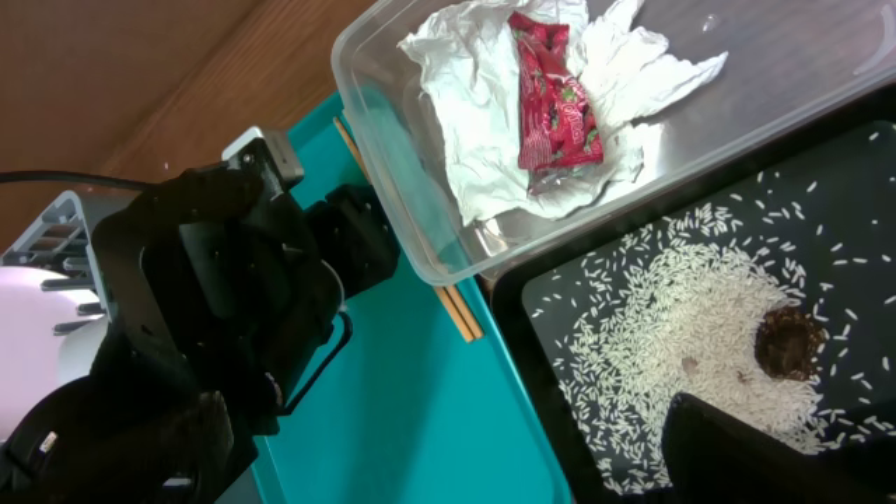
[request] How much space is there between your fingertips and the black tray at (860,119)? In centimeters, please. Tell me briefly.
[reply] Around 31.2 centimetres to the black tray at (860,119).
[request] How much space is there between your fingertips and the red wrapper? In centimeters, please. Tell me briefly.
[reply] Around 23.1 centimetres to the red wrapper.
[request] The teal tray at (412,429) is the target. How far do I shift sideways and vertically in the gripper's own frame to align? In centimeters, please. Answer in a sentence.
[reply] You'd move 2.9 centimetres left and 22.9 centimetres down.
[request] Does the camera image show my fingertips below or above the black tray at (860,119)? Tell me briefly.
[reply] The fingertips appear below the black tray at (860,119) in the camera image.
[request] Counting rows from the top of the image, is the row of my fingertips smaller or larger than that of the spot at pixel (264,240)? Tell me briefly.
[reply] The row number is larger for the fingertips.
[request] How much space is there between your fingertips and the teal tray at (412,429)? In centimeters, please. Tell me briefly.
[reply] Around 31.7 centimetres to the teal tray at (412,429).
